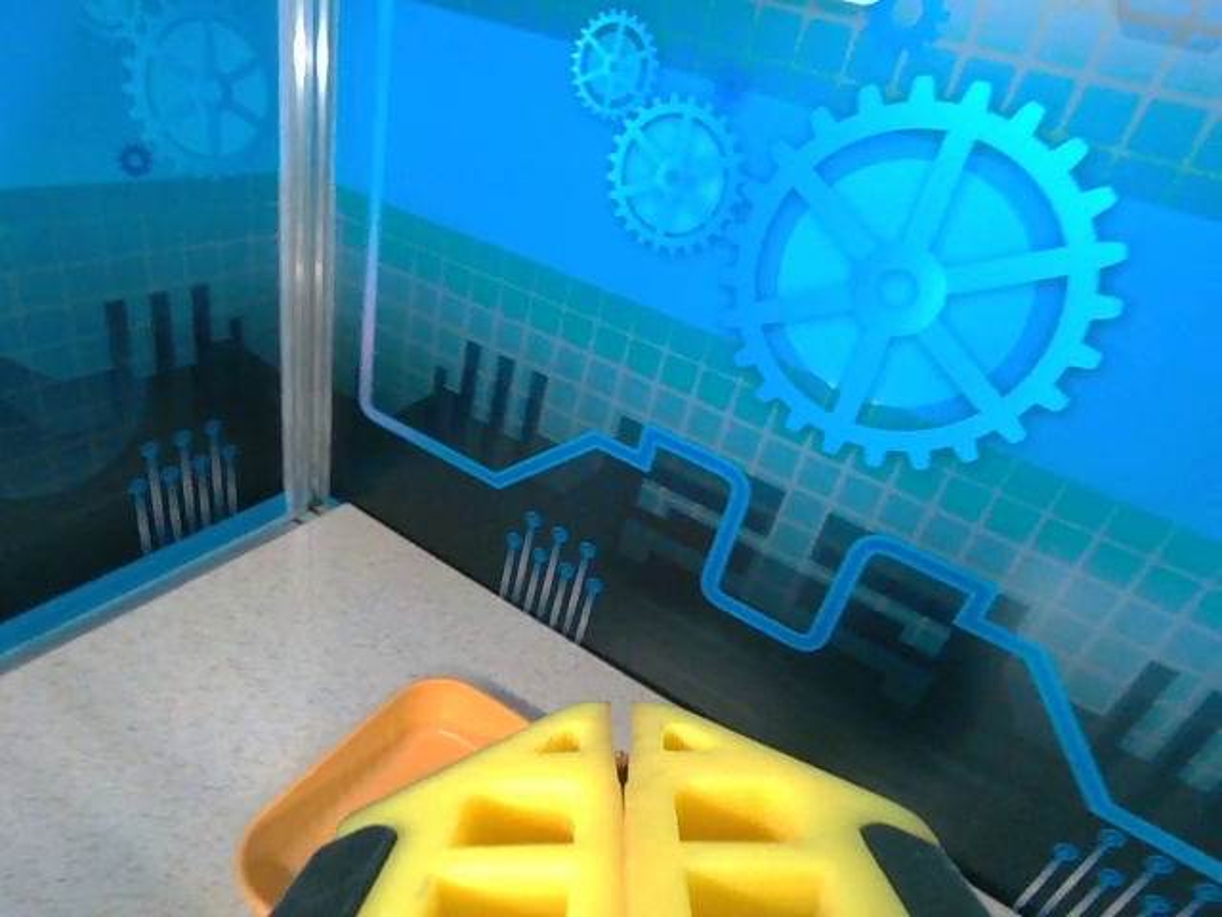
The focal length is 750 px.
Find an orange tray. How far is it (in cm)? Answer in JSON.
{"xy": [440, 721], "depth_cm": 70.5}
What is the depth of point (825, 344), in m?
0.610
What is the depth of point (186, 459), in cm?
83.3
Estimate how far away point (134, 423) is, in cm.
75.9
